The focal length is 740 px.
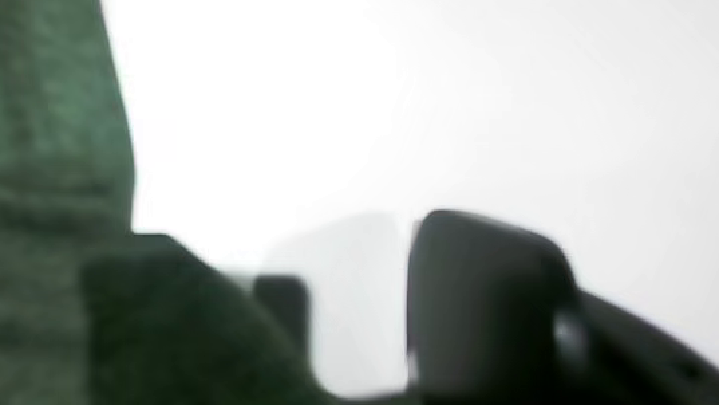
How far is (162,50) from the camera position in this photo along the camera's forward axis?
0.407 ft

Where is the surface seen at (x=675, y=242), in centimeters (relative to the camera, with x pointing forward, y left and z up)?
(14.5, -5.5, -0.8)

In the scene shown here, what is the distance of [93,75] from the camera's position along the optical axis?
0.122 metres

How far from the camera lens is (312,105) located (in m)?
0.130

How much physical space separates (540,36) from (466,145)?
2.2 cm

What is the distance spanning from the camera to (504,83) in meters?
0.138

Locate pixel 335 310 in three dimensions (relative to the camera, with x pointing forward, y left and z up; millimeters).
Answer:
(129, 5, -19)

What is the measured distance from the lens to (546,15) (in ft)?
0.460

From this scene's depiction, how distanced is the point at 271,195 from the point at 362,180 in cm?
1.6

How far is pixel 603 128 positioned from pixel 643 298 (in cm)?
3.2

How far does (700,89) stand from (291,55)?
0.073 meters

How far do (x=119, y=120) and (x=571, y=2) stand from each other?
8.0 cm

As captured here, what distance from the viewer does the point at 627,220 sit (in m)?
0.143

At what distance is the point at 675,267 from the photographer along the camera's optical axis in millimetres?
145

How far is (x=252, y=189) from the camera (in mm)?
127

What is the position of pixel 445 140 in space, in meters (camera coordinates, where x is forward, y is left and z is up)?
(0.135, -0.014, 0.010)

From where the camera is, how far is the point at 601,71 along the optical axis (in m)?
0.142
